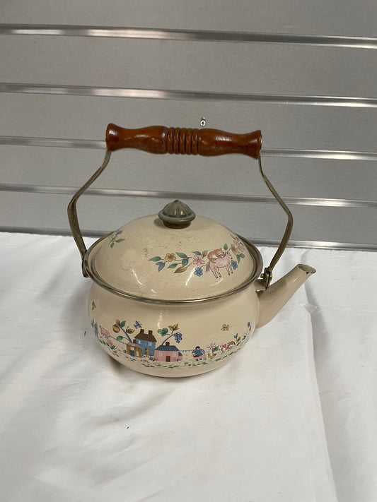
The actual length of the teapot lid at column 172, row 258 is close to 6.9 in.
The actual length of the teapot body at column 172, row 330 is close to 6.3 in.
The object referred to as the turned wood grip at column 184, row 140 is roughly 6.1 in long.
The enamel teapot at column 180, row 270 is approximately 9.6 in in width.
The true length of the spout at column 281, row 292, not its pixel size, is 3.4 in.
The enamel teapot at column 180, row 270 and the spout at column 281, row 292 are 5.5 in apart.
